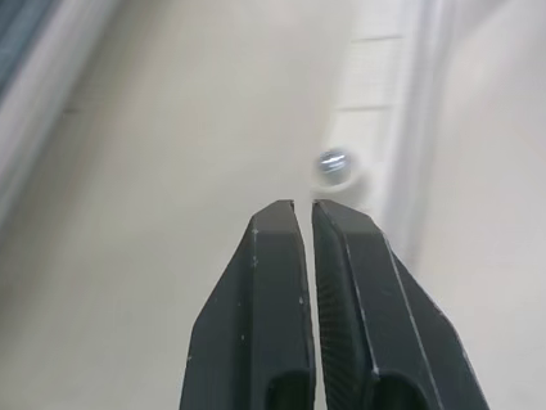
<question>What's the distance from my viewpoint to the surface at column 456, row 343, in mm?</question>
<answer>65mm</answer>
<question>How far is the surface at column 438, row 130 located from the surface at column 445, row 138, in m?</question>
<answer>0.004m</answer>
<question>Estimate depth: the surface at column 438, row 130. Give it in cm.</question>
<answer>19.2cm</answer>
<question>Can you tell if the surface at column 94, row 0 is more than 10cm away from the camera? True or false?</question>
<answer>true</answer>
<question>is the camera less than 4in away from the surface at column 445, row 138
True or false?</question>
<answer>false</answer>
